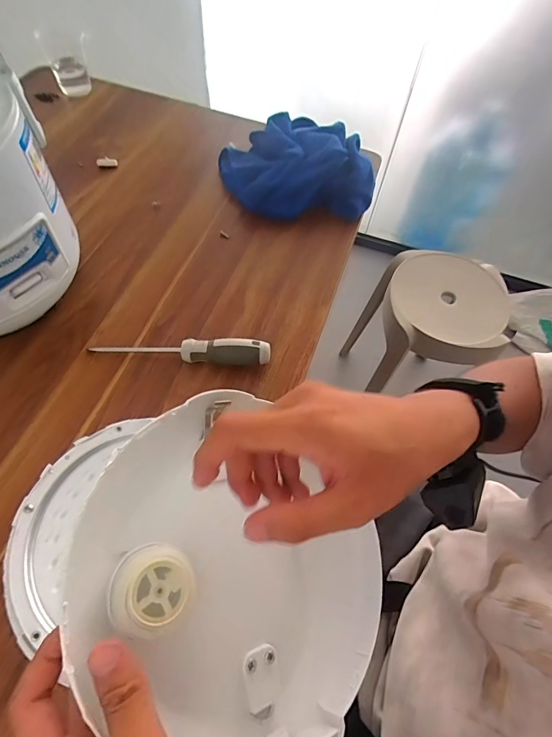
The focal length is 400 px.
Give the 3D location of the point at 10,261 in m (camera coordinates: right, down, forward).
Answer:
(-0.227, -0.091, 0.342)

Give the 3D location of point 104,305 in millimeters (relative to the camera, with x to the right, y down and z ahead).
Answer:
(-193, -71, 449)

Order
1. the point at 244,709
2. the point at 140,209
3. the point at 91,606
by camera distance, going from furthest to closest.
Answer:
the point at 140,209, the point at 244,709, the point at 91,606

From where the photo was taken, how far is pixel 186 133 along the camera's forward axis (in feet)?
2.052

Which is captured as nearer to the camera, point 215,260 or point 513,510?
point 513,510

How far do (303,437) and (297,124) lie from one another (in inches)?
20.13

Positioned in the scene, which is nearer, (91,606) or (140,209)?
(91,606)

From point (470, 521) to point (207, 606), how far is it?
0.179m

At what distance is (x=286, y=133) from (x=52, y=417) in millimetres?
463

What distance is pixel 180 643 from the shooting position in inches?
9.30

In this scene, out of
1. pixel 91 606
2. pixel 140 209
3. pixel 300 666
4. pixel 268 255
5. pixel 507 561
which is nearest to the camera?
pixel 91 606

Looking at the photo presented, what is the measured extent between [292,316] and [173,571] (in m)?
0.291

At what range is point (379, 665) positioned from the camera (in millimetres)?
384

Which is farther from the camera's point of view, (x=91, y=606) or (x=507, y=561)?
(x=507, y=561)

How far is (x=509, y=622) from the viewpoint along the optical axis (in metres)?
0.237

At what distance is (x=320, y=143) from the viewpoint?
1.714 ft

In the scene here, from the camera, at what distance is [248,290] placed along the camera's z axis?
0.459 metres

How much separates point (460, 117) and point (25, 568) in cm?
157.6

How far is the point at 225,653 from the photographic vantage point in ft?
0.803

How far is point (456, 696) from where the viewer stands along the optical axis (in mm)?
270

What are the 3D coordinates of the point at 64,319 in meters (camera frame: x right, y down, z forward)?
(-0.225, -0.052, 0.426)

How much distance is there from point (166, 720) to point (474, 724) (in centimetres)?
18.7

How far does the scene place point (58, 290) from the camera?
1.335 feet
